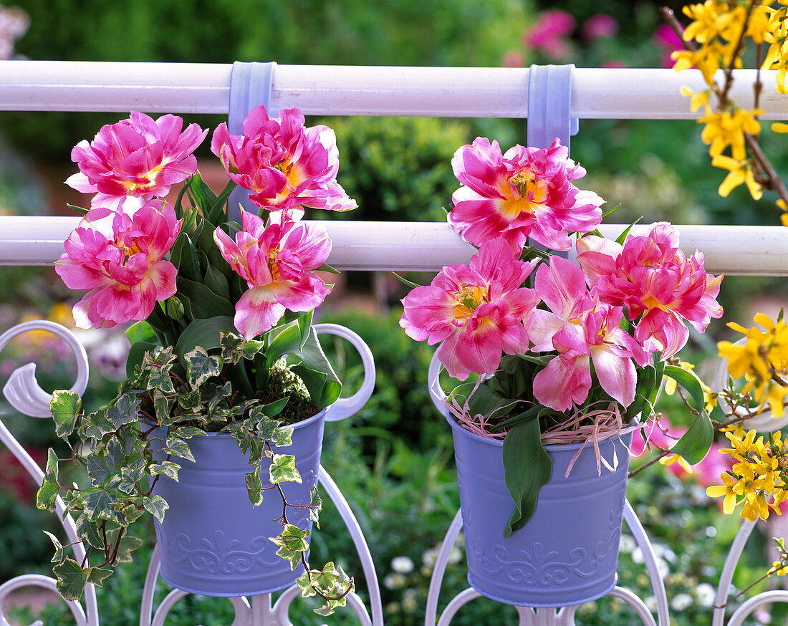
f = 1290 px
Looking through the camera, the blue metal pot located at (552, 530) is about 1074 mm away.
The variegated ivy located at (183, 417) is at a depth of 1056 mm.
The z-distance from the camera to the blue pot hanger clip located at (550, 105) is 1122 mm.
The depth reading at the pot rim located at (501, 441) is 1057 mm.
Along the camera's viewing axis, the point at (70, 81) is 1181 mm out.
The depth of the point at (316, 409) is 1121 mm.
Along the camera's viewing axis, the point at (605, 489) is 1087 mm out.
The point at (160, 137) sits 1071 mm from the camera.
